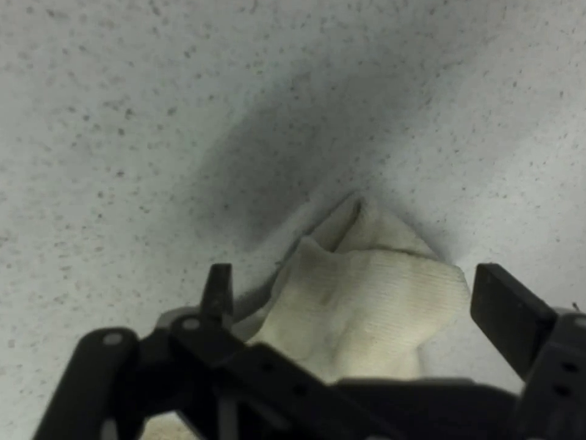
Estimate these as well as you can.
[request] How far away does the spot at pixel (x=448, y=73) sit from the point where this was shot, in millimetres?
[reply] 189
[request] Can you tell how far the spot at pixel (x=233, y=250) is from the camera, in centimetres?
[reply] 18.5
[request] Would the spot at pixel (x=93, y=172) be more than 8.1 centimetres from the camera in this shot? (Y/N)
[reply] Y
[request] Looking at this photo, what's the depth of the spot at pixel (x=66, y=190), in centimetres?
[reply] 14.0
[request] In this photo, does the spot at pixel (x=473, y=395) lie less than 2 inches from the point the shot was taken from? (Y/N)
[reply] N
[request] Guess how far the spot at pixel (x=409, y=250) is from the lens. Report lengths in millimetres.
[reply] 205
